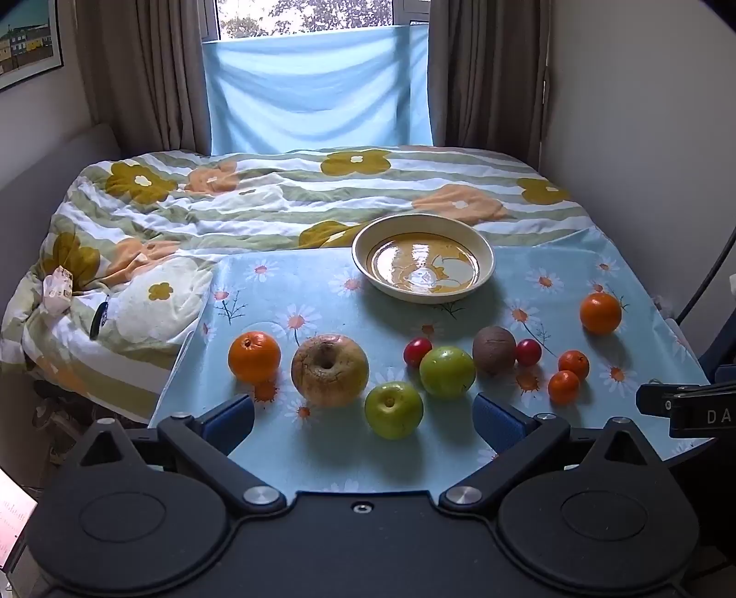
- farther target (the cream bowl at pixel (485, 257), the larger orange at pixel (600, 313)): the cream bowl
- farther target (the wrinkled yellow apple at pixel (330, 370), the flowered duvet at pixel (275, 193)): the flowered duvet
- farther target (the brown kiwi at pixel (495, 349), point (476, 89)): point (476, 89)
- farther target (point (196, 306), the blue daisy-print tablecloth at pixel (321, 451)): point (196, 306)
